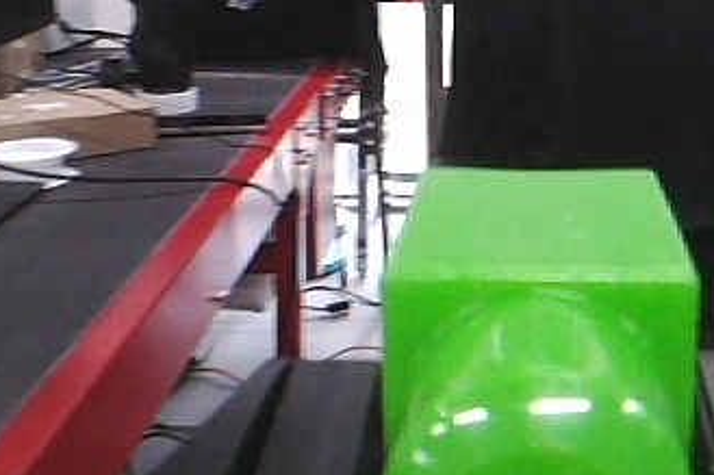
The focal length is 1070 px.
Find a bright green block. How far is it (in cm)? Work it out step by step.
Location: (539, 289)
Endpoints: (388, 426), (692, 430)
Apparent size = √((692 - 388)² + (430 - 426)²) = 304 px
True size ≈ 2.7 cm
Distance from the camera = focal length · true size / apparent size = 1070 · 2.7 / 304 = 9.5 cm
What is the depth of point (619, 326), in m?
0.096
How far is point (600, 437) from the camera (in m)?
0.084
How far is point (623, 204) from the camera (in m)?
0.119
